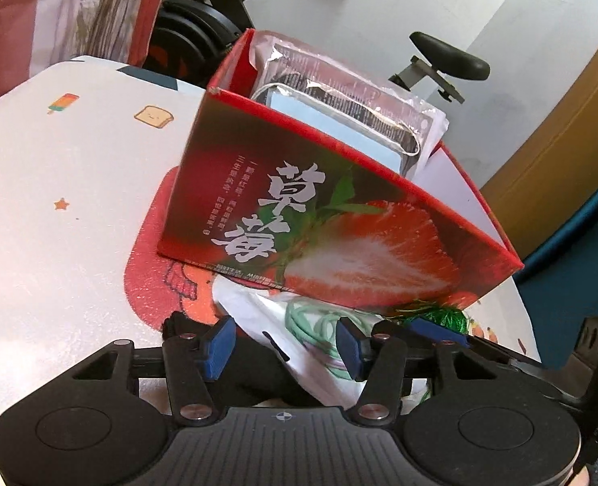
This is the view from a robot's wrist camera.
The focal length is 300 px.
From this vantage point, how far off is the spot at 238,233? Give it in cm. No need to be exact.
19 centimetres.
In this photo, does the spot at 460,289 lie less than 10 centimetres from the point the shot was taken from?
Nope.
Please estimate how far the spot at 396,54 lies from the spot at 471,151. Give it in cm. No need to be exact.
47 centimetres.
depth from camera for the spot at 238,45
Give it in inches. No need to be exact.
8 inches.
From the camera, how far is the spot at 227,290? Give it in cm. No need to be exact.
21 centimetres.
